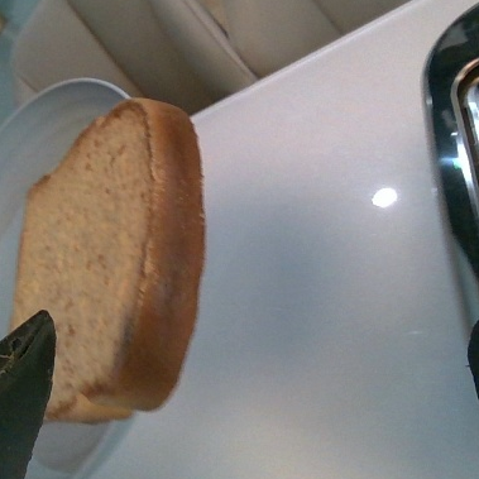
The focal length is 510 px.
Determine whether the bread near (113, 253) is within 20 cm of the end-effector fingertips. Write 1 for yes and 0 for no.
1
